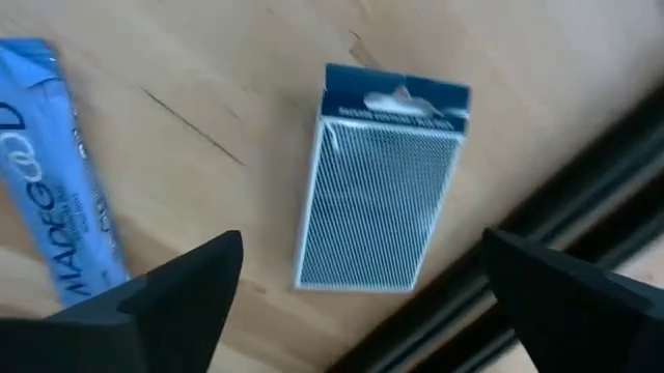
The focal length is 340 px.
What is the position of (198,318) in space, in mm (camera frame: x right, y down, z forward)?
(-31, 31, 79)

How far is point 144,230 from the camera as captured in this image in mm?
165

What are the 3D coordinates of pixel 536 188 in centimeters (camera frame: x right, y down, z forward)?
(11.6, 0.0, 19.0)

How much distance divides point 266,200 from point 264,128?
3.7 cm

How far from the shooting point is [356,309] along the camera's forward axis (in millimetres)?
210

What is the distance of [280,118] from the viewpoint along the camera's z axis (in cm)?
15.2

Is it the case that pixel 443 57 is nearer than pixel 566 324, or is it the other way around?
pixel 566 324

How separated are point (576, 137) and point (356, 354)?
0.611 ft

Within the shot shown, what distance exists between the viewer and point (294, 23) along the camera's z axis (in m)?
0.137

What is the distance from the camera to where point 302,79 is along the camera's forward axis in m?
0.146

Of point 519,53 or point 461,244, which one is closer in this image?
point 519,53

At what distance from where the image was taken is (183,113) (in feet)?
0.476

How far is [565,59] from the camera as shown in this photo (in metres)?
0.160

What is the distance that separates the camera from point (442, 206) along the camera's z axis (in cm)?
18.5

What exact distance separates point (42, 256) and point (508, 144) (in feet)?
0.769

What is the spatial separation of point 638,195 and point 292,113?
0.192 m

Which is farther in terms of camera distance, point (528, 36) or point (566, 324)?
point (528, 36)

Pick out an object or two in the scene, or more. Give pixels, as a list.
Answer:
- card box [379, 176]
